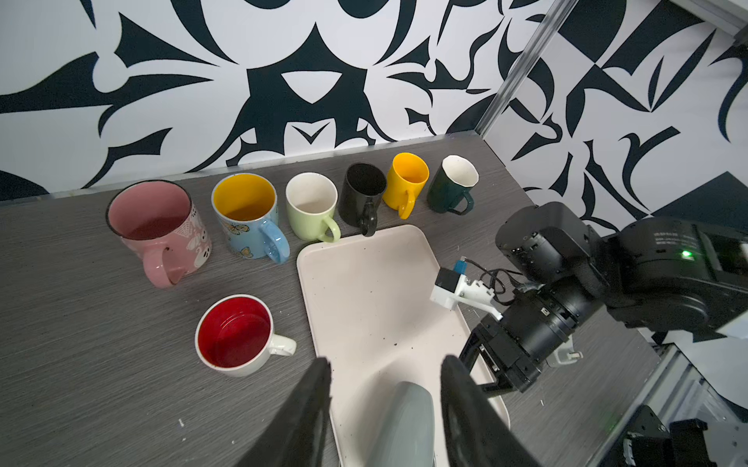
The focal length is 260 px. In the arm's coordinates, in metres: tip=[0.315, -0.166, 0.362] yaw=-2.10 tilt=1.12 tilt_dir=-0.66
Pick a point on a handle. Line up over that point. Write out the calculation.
Handle: at (274, 239)
Going straight down, the gripper lands at: (317, 416)
Offset right in the picture ≈ -0.095 m
Offset up in the picture ≈ 0.195 m
Picture right, in the arm's axes = (cos(yaw), sin(yaw)) = (cos(-2.10), sin(-2.10)) = (-0.505, -0.863)
Picture up, in the arm's axes = (-sin(yaw), cos(yaw)) = (0.863, -0.505)
Move = offset right × picture right + offset up × picture up = -0.095 × (-0.505, -0.863) + 0.195 × (0.863, -0.505) = (0.216, -0.016) m
Target = tip + move = (0.315, -0.166) + (0.216, -0.016) = (0.531, -0.182) m
Length of the move = √(0.216² + (-0.016)²) = 0.217 m
Lined up before moving (within 0.02 m)? 0.217 ≥ 0.02, so no
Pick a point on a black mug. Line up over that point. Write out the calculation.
Black mug: at (357, 203)
Going straight down, the gripper lands at: (317, 416)
Offset right in the picture ≈ 0.024 m
Offset up in the picture ≈ 0.301 m
Picture right, in the arm's axes = (cos(yaw), sin(yaw)) = (cos(-2.10), sin(-2.10)) = (-0.505, -0.863)
Picture up, in the arm's axes = (-sin(yaw), cos(yaw)) = (0.863, -0.505)
Move = offset right × picture right + offset up × picture up = 0.024 × (-0.505, -0.863) + 0.301 × (0.863, -0.505) = (0.248, -0.173) m
Target = tip + move = (0.315, -0.166) + (0.248, -0.173) = (0.563, -0.339) m
Length of the move = √(0.248² + (-0.173)²) = 0.302 m
Lined up before moving (within 0.02 m)? 0.302 ≥ 0.02, so no
